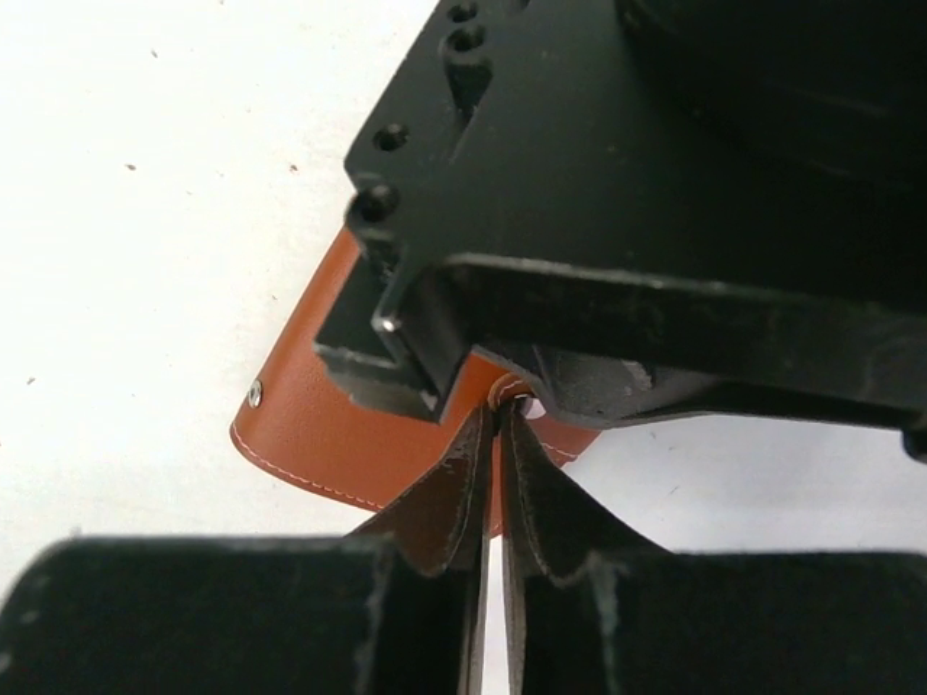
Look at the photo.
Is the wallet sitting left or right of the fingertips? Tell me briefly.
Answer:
From the hand's current position, the wallet is to the left.
